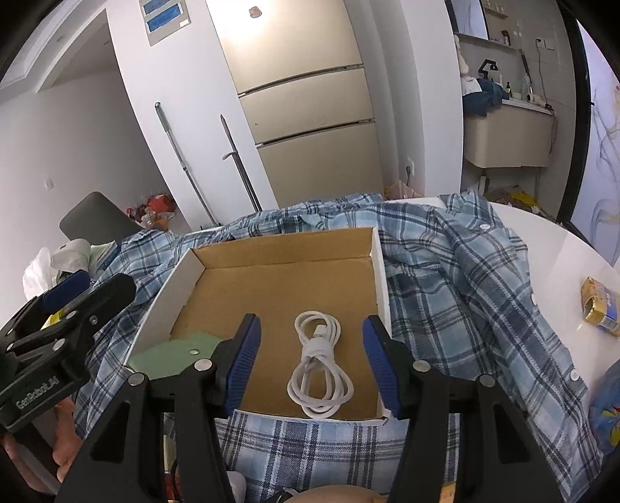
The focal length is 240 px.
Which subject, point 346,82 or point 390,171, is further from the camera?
point 390,171

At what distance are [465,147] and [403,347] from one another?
1428 millimetres

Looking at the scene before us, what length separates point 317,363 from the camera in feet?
0.520

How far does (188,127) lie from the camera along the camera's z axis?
128.0 cm

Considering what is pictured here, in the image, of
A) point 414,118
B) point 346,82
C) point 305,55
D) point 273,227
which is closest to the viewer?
point 273,227

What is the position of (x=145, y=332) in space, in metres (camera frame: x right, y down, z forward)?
(-0.177, 0.081, 0.205)

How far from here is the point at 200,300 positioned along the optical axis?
10.80 inches

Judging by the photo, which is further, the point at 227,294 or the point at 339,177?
the point at 339,177

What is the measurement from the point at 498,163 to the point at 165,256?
5.157ft

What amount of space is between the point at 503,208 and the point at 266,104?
91.0 cm

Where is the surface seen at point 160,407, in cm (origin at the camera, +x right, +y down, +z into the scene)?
(-5.3, 5.3, 6.0)

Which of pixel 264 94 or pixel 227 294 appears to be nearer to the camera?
pixel 227 294

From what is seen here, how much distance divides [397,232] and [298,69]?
0.852 meters

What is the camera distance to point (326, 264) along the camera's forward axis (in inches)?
10.59

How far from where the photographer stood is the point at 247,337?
97 millimetres

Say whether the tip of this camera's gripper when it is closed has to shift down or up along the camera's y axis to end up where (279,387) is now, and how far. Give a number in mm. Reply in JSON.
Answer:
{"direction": "down", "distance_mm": 71}

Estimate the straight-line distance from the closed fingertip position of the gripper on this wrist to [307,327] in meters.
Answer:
0.085

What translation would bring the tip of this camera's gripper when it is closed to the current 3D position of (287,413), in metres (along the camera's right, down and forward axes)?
(-0.018, 0.085, 0.029)

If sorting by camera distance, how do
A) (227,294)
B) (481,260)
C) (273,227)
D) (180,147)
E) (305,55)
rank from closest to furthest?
(481,260)
(227,294)
(273,227)
(305,55)
(180,147)

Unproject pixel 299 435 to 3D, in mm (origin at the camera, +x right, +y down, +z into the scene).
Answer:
(-7, 135, 144)

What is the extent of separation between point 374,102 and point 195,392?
1.586m

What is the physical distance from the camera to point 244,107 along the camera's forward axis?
32.33 inches

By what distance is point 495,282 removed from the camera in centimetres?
15.2

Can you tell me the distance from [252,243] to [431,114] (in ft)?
3.583

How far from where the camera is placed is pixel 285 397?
169 mm

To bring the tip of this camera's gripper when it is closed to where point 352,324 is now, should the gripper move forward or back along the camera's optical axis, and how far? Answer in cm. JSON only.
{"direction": "forward", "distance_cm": 7.7}

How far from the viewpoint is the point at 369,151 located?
0.948 m
